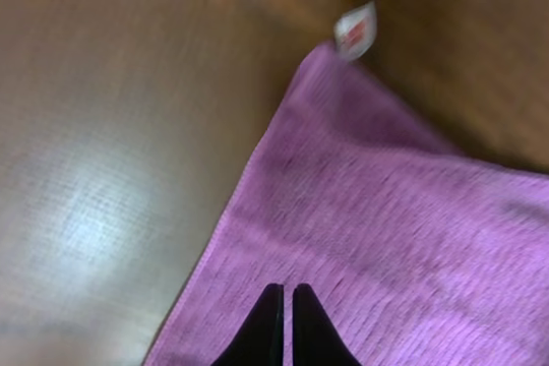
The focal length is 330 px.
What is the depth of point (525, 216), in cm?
21.4
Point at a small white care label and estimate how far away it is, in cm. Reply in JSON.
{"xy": [355, 29], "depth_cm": 16.7}
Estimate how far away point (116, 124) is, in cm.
15.5
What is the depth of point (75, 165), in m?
0.155
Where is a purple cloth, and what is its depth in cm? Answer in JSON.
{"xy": [444, 247], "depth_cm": 20.7}
